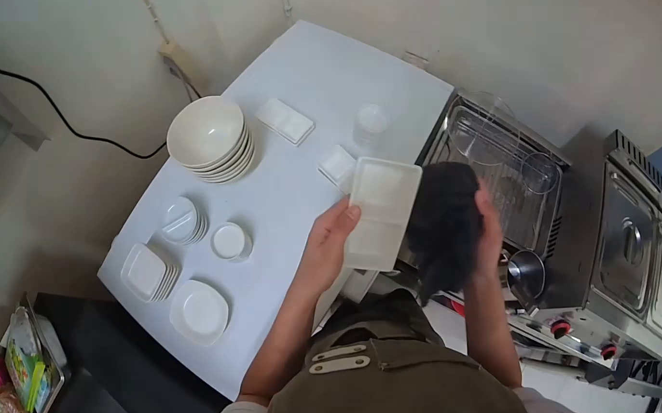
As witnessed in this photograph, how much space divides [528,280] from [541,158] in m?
0.364

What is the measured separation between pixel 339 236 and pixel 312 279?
0.057 m

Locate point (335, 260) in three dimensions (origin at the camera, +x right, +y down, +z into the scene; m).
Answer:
(0.004, 0.056, 0.301)

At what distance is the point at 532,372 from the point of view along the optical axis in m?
1.208

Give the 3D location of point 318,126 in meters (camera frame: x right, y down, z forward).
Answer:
(-0.028, -0.181, 0.655)

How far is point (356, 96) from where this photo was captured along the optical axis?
699 mm

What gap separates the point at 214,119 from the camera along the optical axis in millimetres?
498

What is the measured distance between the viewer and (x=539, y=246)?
2.096 ft

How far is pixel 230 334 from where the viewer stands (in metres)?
0.530

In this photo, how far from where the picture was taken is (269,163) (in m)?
0.621

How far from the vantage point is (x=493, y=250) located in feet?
0.959

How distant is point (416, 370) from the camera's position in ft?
0.815

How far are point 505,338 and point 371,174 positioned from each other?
0.285 meters

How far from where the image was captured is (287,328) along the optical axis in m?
0.332

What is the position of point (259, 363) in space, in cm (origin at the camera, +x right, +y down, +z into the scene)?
(-9.6, 21.2, 34.9)
